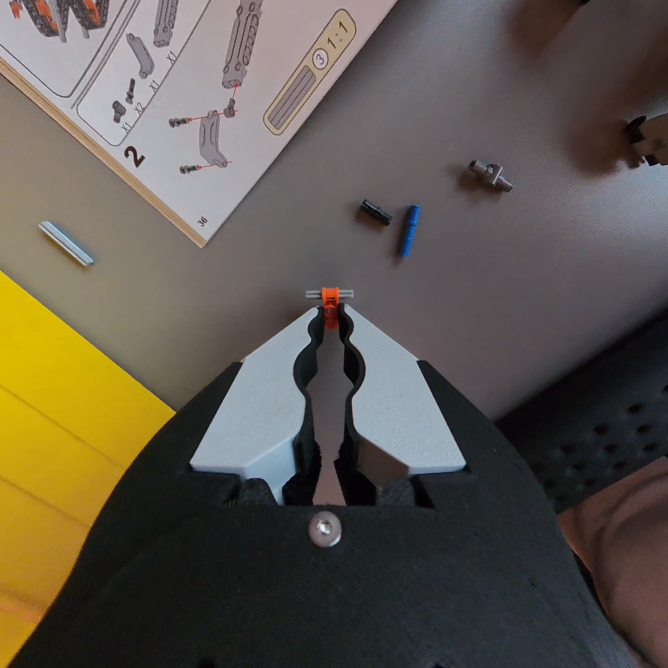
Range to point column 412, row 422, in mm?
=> About 74 mm
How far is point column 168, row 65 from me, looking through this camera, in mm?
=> About 111 mm
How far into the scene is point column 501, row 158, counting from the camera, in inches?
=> About 5.3 in
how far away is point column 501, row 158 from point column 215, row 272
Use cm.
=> About 15.0 cm
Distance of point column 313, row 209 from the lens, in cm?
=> About 13.7 cm
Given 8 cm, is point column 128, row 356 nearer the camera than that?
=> No
